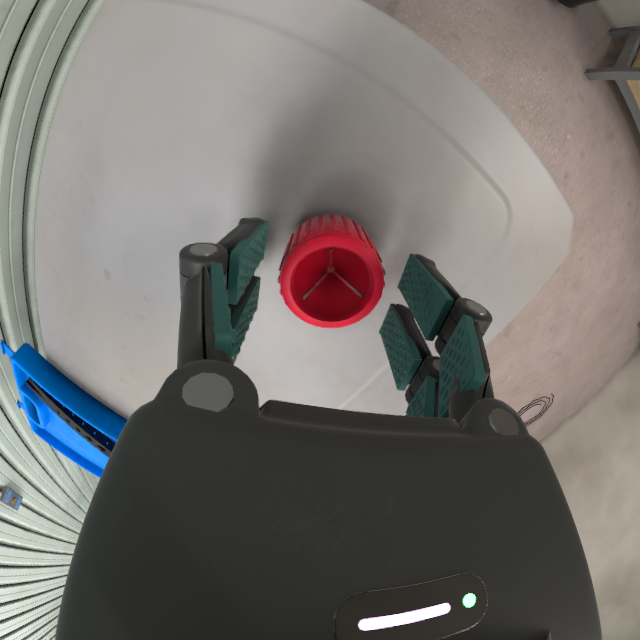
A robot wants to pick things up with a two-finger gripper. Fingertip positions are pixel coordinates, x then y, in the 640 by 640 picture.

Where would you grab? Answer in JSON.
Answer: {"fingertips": [[264, 267], [393, 256]]}

